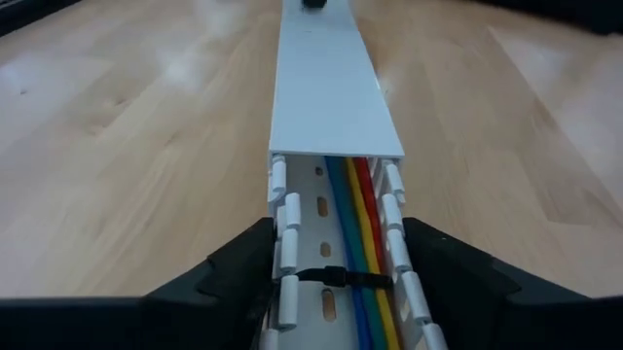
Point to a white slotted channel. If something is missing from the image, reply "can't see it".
(x=283, y=233)

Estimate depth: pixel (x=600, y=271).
Pixel (x=600, y=271) lies at roughly 14 centimetres from the camera.

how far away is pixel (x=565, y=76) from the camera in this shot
In this image, the depth of pixel (x=565, y=76) is roughly 27 centimetres.

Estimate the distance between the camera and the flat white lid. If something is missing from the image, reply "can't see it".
The image puts the flat white lid at a depth of 15 centimetres.

